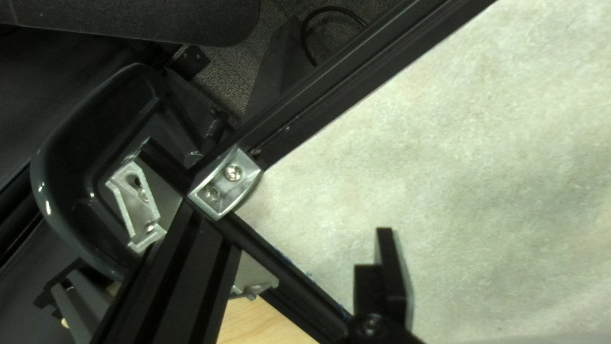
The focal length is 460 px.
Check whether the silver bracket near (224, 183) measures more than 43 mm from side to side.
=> Nope
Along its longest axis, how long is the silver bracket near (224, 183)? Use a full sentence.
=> Measured end to end, the silver bracket near (224, 183) is approximately 34 mm.
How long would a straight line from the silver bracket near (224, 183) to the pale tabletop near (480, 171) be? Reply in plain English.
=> Straight-line distance, the silver bracket near (224, 183) to the pale tabletop near (480, 171): 129 mm.
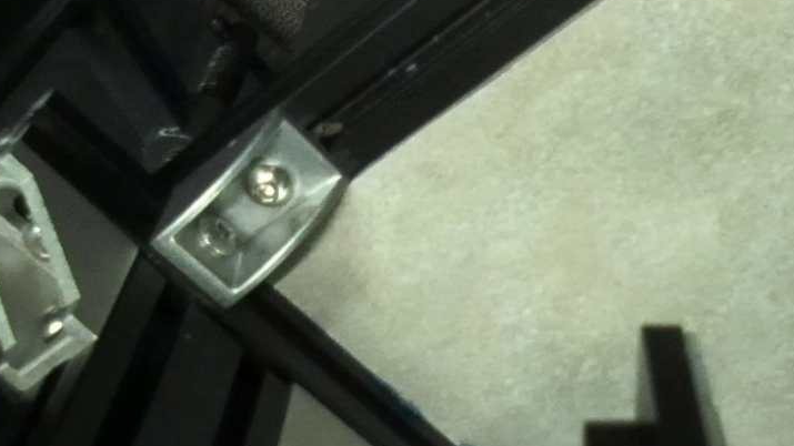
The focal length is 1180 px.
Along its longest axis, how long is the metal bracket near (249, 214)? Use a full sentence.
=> Measured end to end, the metal bracket near (249, 214) is approximately 35 mm.
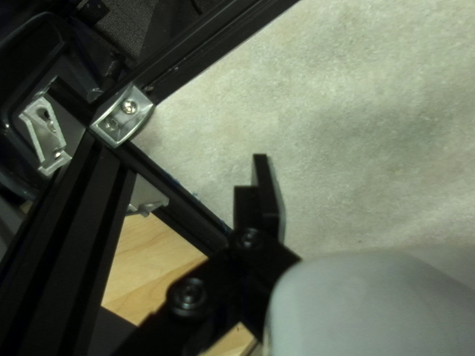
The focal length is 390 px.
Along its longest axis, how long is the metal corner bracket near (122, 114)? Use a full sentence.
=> Measured end to end, the metal corner bracket near (122, 114) is approximately 35 mm.
